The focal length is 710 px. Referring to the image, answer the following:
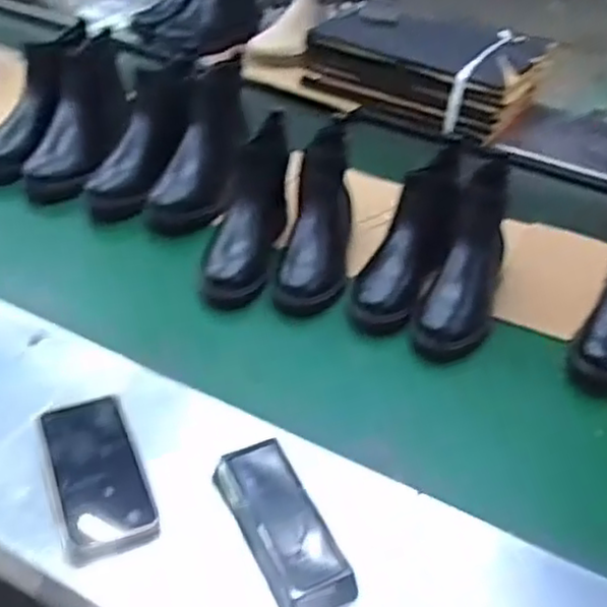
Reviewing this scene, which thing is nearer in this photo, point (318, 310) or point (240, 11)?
point (318, 310)

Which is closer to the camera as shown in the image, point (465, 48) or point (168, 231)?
point (168, 231)

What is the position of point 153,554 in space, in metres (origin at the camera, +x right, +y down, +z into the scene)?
(-0.128, 0.215, 0.604)

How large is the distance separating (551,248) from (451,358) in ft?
1.041

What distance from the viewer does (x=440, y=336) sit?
0.817 meters

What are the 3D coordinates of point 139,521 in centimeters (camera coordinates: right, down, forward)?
(-14.3, 19.0, 61.9)

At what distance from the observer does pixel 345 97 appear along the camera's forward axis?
1.277m

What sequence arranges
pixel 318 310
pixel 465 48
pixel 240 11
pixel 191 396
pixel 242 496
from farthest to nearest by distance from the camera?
pixel 240 11, pixel 465 48, pixel 318 310, pixel 191 396, pixel 242 496

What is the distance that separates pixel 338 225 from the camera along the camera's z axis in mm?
942

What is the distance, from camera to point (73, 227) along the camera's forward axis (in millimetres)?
1018

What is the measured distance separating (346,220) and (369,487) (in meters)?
0.435

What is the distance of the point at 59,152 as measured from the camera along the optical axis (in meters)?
1.079

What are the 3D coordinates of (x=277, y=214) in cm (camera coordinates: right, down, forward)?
(-3.5, -11.9, 96.6)

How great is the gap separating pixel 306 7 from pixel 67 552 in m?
1.135

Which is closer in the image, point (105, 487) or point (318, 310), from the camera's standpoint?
point (105, 487)

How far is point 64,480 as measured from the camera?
0.632m

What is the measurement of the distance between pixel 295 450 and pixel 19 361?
32.3 centimetres

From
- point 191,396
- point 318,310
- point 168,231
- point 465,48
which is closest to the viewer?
point 191,396

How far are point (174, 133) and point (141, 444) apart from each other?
0.535m

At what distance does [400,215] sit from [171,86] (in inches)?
15.67

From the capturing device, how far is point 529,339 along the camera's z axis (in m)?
0.842

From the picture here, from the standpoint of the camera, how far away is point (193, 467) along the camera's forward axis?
0.655m

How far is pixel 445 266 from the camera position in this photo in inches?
34.04
